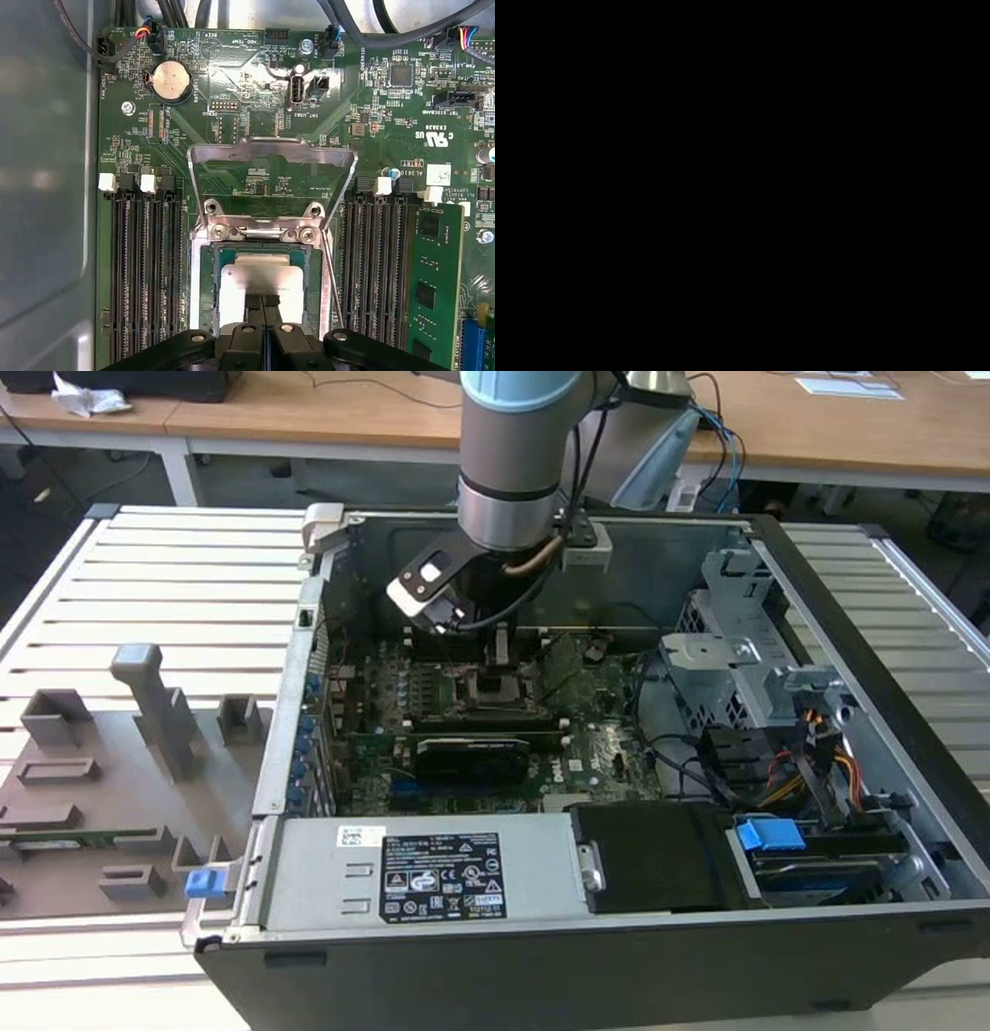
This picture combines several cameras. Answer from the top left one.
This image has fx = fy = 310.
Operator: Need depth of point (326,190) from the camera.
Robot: approx. 0.165 metres
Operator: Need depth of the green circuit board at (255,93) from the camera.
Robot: approx. 0.165 metres
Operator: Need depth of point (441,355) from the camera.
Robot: approx. 0.138 metres
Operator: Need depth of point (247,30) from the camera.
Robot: approx. 0.164 metres
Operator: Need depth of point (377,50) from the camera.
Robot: approx. 0.163 metres
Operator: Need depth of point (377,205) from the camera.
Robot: approx. 0.160 metres
